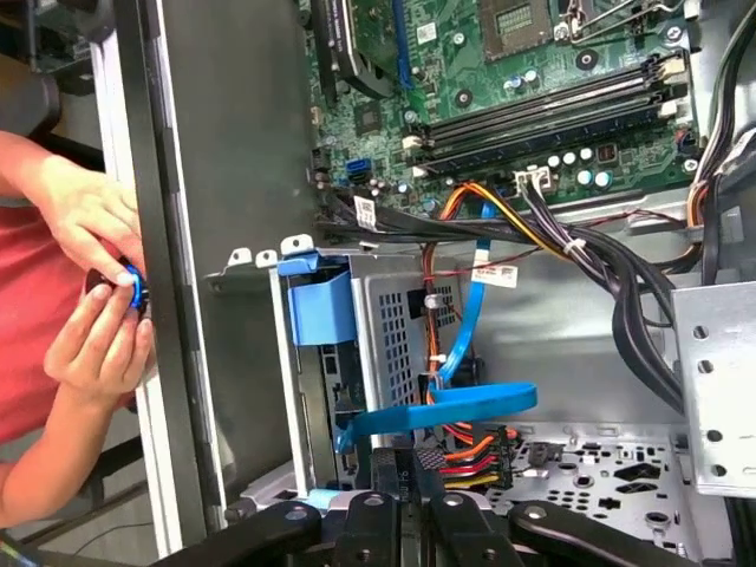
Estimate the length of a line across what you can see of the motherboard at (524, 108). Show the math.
Real span ~ 25.0 cm
Opposite edges: (311, 108), (692, 108)
Apparent span = 692 - 311 = 381 px
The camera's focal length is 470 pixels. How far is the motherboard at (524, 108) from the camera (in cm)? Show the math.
Depth = focal length * real span / apparent span = 470 * 25.0 / 381 = 30.8 cm
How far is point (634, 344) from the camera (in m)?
0.18
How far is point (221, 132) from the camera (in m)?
0.26
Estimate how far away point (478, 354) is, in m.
0.33
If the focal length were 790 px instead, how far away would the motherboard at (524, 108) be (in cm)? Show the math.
Depth = focal length * real span / apparent span = 790 * 25.0 / 381 = 51.8 cm
